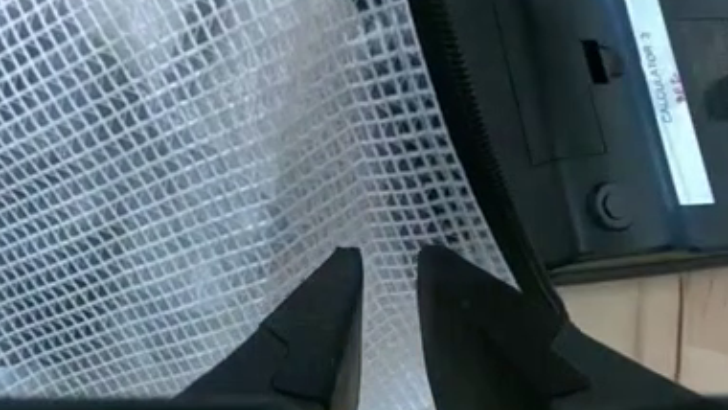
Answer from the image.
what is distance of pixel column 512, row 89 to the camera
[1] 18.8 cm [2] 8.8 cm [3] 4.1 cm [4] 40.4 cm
1
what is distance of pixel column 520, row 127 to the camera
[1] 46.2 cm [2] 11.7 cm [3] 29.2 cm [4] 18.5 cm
4
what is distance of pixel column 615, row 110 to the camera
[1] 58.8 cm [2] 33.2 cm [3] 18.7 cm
3
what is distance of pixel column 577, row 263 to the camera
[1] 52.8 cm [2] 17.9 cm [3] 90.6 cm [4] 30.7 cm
2
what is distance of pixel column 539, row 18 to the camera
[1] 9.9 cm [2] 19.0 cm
2
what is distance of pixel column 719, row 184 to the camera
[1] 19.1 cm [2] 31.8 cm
1
